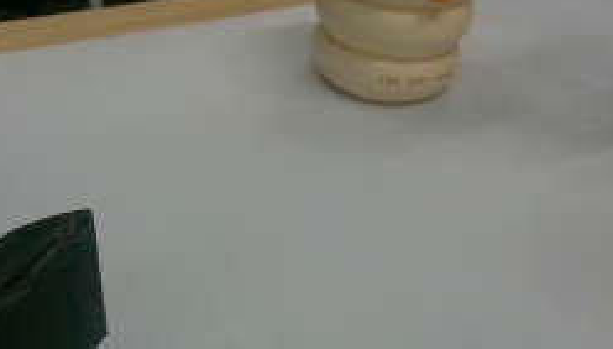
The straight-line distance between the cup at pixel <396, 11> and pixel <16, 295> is 29.0 cm.
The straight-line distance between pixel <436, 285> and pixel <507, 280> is 3.6 cm.
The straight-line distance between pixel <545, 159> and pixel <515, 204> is 5.3 cm.
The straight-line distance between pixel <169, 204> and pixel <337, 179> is 9.2 cm.
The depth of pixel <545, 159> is 32.8 cm.
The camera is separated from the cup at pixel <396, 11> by 31.9 cm.
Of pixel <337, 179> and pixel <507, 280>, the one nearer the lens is pixel <507, 280>.
